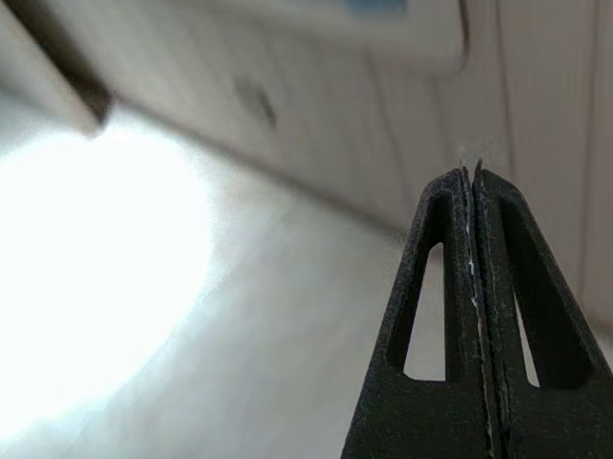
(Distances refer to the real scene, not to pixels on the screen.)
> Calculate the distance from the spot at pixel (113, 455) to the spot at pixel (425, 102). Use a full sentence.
The vector from the spot at pixel (113, 455) to the spot at pixel (425, 102) has a length of 96 centimeters.
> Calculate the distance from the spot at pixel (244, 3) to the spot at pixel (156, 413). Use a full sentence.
The vector from the spot at pixel (244, 3) to the spot at pixel (156, 413) has a length of 86 centimeters.
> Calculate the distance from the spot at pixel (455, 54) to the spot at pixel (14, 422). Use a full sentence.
The vector from the spot at pixel (455, 54) to the spot at pixel (14, 422) has a length of 127 centimeters.
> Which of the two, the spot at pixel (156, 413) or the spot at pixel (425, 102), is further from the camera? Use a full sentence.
Between the spot at pixel (156, 413) and the spot at pixel (425, 102), the one lying at greater depth is the spot at pixel (156, 413).
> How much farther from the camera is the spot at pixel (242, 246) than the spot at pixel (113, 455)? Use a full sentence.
Compared with the spot at pixel (113, 455), the spot at pixel (242, 246) is farther from the lens by 24 centimeters.
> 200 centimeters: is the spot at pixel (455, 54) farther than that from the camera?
no
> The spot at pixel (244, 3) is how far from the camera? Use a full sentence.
The spot at pixel (244, 3) appears at a camera distance of 117 centimeters.
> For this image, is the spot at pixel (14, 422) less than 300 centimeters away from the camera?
yes
